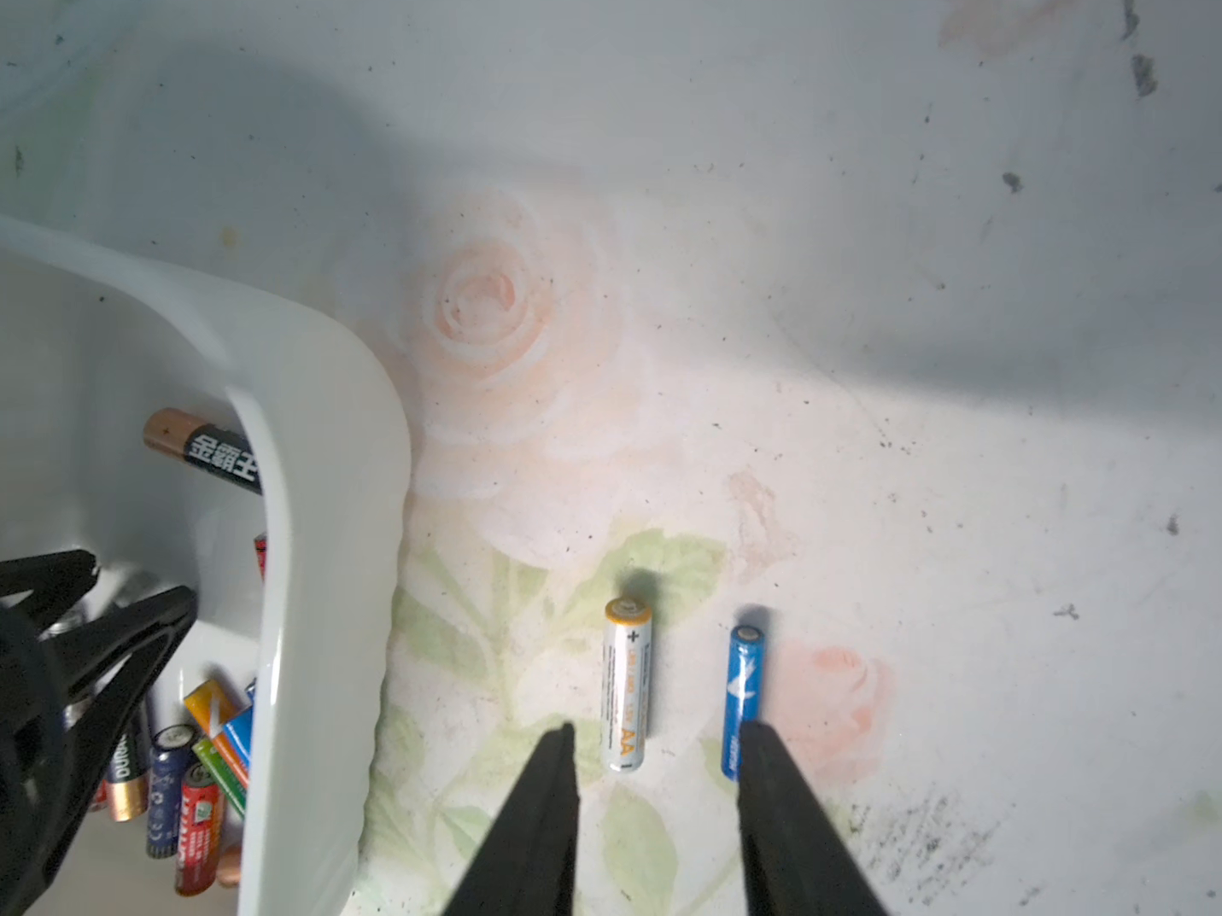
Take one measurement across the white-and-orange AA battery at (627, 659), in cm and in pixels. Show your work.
True span ≈ 5.1 cm
Edges: (624, 771), (629, 597)
Apparent span = √((629 − 624)² + (771 − 597)²) = 174 px
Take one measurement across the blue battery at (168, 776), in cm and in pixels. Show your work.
True span ≈ 5.2 cm
Edges: (157, 858), (176, 725)
Apparent span = √((176 − 157)² + (858 − 725)²) = 134 px
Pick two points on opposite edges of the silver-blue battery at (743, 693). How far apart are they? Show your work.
True span ≈ 4.4 cm
Edges: (737, 778), (749, 626)
Apparent span = √((749 − 737)² + (778 − 626)²) = 152 px
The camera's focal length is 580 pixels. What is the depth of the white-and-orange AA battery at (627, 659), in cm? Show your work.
Depth = focal length × true span ÷ apparent span = 580 × 5.1 ÷ 174 = 17.0 cm
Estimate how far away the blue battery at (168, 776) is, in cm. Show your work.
Depth = focal length × true span ÷ apparent span = 580 × 5.2 ÷ 134 = 22.5 cm
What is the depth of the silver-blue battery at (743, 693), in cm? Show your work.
Depth = focal length × true span ÷ apparent span = 580 × 4.4 ÷ 152 = 16.8 cm
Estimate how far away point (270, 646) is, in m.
0.126
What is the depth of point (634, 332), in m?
0.167
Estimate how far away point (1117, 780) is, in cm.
16.2
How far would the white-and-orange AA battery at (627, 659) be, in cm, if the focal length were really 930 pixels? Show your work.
Depth = focal length × true span ÷ apparent span = 930 × 5.1 ÷ 174 = 27.3 cm
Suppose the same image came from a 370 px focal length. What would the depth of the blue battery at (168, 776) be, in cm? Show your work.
Depth = focal length × true span ÷ apparent span = 370 × 5.2 ÷ 134 = 14.4 cm
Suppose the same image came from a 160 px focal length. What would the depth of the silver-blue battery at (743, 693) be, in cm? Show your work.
Depth = focal length × true span ÷ apparent span = 160 × 4.4 ÷ 152 = 4.6 cm
